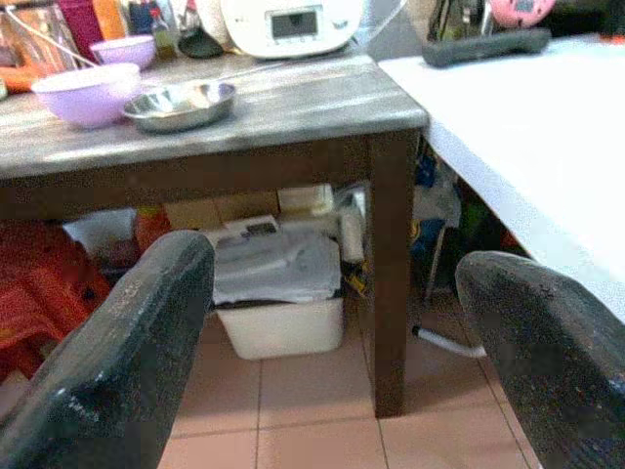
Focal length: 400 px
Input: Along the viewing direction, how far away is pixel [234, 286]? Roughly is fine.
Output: roughly 94 cm
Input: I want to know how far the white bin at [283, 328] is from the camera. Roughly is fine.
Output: roughly 100 cm
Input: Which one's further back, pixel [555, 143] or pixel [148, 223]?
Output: pixel [148, 223]
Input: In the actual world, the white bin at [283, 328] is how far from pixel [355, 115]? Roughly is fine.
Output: roughly 66 cm
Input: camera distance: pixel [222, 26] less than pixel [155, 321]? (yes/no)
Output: no
